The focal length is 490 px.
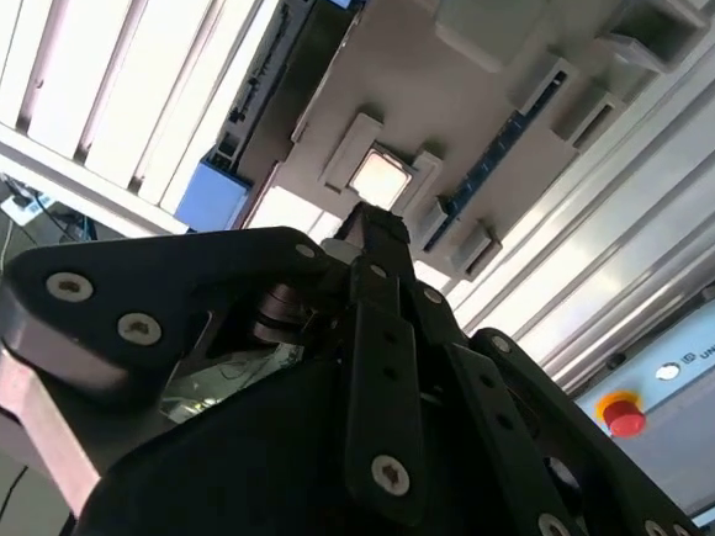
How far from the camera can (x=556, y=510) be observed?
0.238ft

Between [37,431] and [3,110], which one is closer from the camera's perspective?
[37,431]

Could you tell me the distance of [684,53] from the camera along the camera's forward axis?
0.849 feet

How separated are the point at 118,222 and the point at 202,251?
30.3 cm

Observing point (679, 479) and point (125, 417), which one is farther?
point (679, 479)

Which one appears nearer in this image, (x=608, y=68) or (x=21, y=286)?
(x=21, y=286)

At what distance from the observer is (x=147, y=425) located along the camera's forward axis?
7.0 cm

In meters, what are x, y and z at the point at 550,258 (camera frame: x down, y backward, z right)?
(-0.007, -0.375, 0.146)

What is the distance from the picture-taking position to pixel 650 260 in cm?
37.6

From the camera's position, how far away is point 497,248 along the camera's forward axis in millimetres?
335

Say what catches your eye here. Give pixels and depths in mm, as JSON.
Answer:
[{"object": "red button", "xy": [619, 413], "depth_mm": 394}]

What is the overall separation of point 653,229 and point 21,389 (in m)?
0.398

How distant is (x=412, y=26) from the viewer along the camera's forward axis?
0.928 ft

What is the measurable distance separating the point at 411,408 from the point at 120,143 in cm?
32.2

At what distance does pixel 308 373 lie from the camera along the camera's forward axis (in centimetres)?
8.5

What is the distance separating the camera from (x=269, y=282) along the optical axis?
4.02 inches

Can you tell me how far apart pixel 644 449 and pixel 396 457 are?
1.542ft

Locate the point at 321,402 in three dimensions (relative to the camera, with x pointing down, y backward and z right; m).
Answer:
(0.022, -0.080, -0.006)
